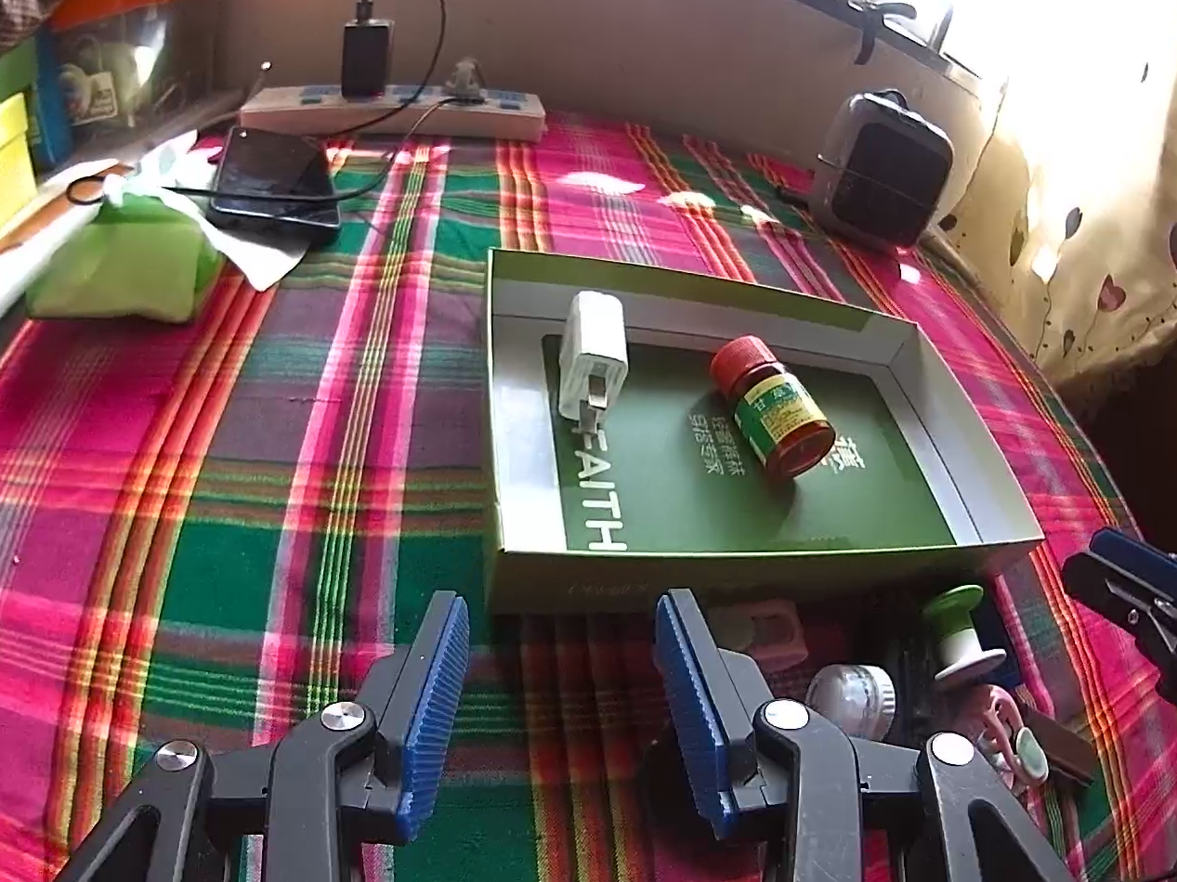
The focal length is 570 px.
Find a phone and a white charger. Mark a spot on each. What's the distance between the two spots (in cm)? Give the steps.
Phone: at (278, 164), depth ~ 29.3 cm
White charger: at (593, 353), depth ~ 19.6 cm
Offset across the image ~ 23.8 cm
Depth offset = 29.3 - 19.6 = 9.7 cm
Distance = sqrt(offset across the image**2 + depth offset**2) = sqrt(23.8**2 + 9.7**2) = 25.7 cm
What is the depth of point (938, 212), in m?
0.572
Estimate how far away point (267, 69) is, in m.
0.352
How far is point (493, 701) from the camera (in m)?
0.150
